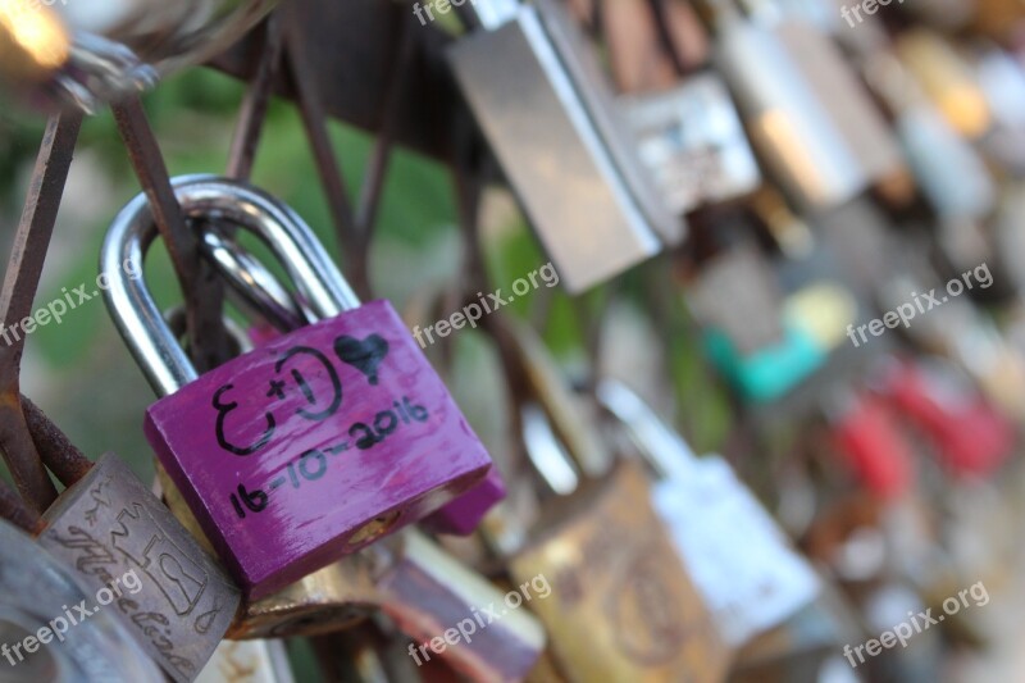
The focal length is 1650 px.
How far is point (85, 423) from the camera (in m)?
0.491
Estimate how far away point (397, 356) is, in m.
0.218
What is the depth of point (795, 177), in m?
0.417
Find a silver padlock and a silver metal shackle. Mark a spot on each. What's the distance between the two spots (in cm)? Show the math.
Silver padlock: pixel (718, 526), depth ≈ 35.4 cm
Silver metal shackle: pixel (210, 209), depth ≈ 24.1 cm
Offset across the image ≈ 10.6 cm
Depth offset = 35.4 − 24.1 = 11.3 cm
Distance = √(offset across the image² + depth offset²) = √(10.6² + 11.3²) = 15.5 cm
